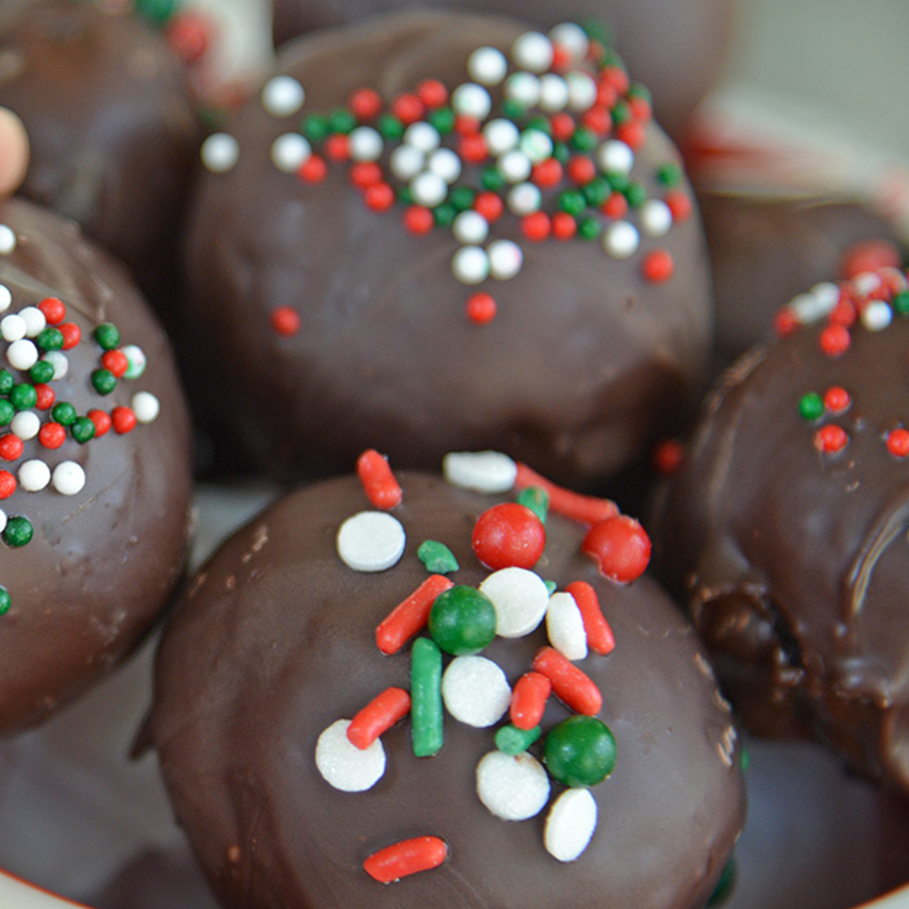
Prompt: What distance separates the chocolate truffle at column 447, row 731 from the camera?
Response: About 11.9 centimeters.

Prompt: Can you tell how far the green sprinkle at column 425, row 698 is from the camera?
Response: About 11.8 centimeters.

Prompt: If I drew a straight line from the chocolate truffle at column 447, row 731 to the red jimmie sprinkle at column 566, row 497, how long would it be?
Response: About 2.0 centimeters.

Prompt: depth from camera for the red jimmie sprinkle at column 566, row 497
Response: About 13.2 centimeters.

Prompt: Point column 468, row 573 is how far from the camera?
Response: About 12.4 centimeters.

